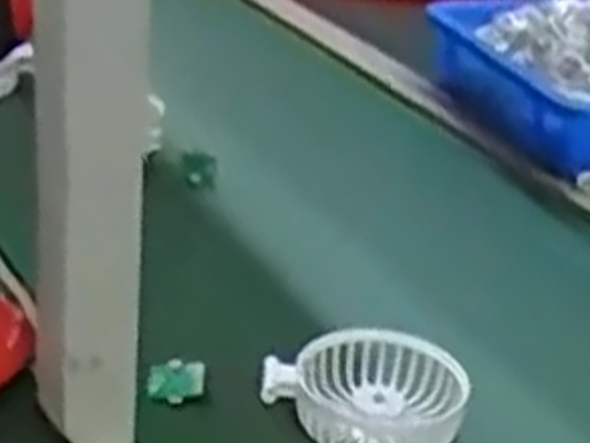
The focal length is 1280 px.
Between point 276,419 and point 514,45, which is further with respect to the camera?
point 514,45

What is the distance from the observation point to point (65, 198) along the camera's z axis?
1.823ft

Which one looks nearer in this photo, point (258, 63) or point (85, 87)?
point (85, 87)

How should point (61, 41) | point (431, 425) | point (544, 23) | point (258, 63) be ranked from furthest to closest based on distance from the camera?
point (544, 23), point (258, 63), point (431, 425), point (61, 41)

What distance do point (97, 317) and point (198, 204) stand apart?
0.359 metres

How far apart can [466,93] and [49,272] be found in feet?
1.672

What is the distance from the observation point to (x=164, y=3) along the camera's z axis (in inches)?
33.30

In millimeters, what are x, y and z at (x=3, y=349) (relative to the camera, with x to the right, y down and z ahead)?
(-156, 68, 673)

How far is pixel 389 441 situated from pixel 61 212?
0.681 ft

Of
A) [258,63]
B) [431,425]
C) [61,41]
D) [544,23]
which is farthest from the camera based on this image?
[544,23]

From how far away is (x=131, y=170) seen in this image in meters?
0.562

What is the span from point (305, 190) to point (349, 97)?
7.6cm

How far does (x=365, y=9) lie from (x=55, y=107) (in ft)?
2.972

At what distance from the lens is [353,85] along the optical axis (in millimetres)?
940

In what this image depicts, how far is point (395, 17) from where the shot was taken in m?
1.420

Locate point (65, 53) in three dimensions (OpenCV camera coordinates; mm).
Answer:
(-94, -69, 525)

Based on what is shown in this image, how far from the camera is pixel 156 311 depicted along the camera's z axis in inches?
37.91

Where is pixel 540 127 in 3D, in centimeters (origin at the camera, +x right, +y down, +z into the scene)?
(17.7, -6.7, 96.1)

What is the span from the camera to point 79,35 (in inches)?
20.42

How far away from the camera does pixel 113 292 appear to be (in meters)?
0.585

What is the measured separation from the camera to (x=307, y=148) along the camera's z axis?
3.119 feet

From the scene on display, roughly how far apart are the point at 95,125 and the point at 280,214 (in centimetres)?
42.7

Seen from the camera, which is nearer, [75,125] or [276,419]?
[75,125]
